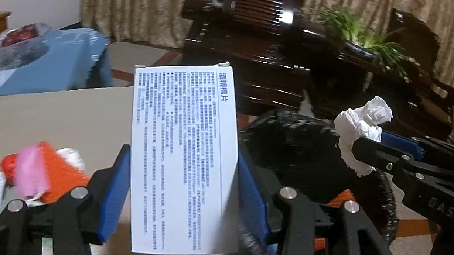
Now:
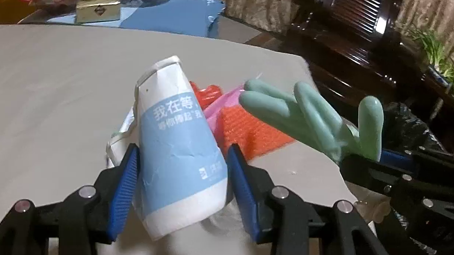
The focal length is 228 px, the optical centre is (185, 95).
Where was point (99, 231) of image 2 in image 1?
on the gripper
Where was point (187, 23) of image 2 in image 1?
[54, 77]
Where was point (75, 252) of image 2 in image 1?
on the gripper
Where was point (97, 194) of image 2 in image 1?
on the gripper
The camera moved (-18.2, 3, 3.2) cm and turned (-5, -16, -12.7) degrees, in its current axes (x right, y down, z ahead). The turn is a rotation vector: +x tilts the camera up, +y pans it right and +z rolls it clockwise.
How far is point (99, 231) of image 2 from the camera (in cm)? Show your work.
In image 1: it moves with the camera, so can't triangulate
Depth ≈ 5.8 cm
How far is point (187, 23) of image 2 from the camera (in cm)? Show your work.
In image 1: (54, 77)
Lens distortion: too large to triangulate
Depth ≈ 60.2 cm
